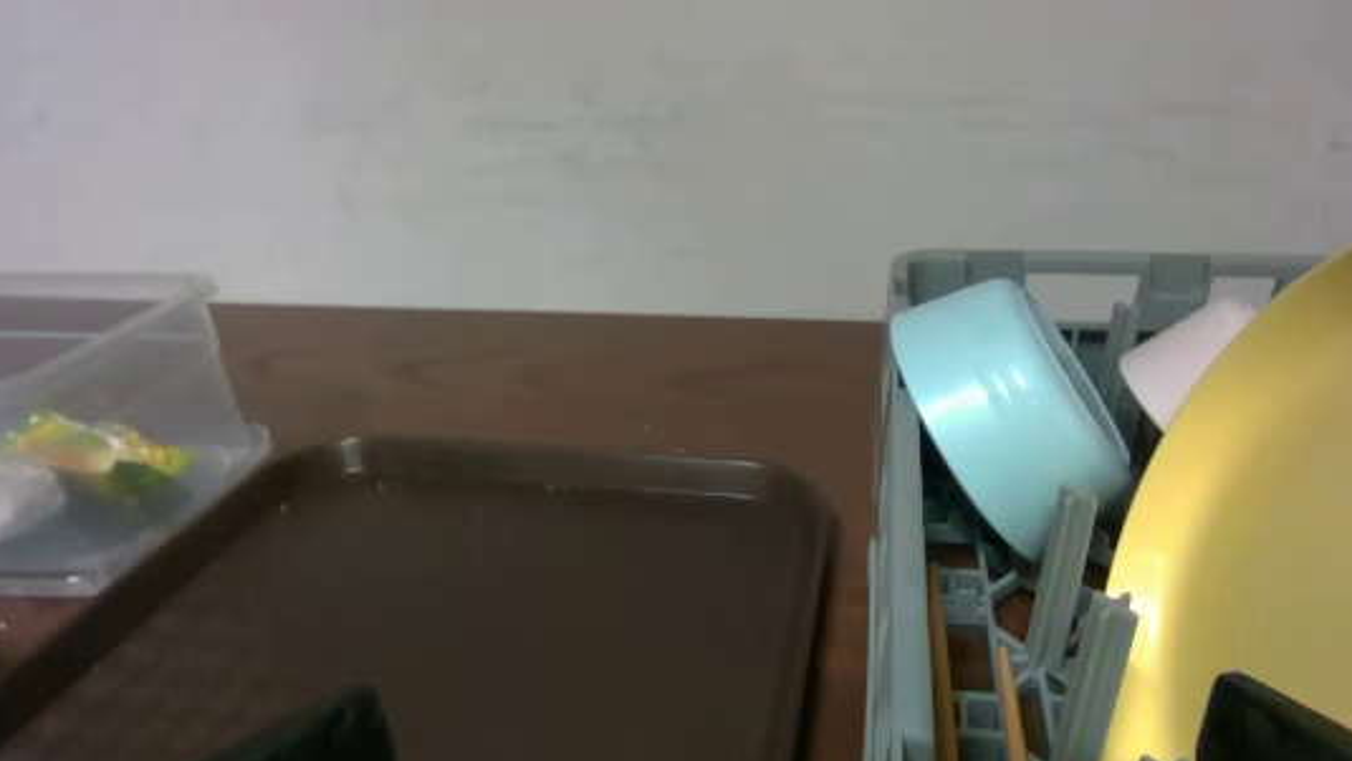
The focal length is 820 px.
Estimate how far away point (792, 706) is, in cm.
30.2
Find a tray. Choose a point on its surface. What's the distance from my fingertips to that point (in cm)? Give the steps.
Where the fingertips would meet: at (776, 752), depth ≈ 9.5 cm
Tray: at (483, 630), depth ≈ 33.9 cm
Ahead = object depth - fingertip depth = 33.9 - 9.5 = 24.4 cm
Right of the fingertips ≈ -12.2 cm
Down from the fingertips ≈ 4.0 cm
Straight-line distance = √(ahead² + right² + down²) = √(24.4² + (-12.2)² + 4.0²) = 27.6 cm
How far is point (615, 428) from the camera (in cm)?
48.0
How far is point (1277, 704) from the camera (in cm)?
8.4
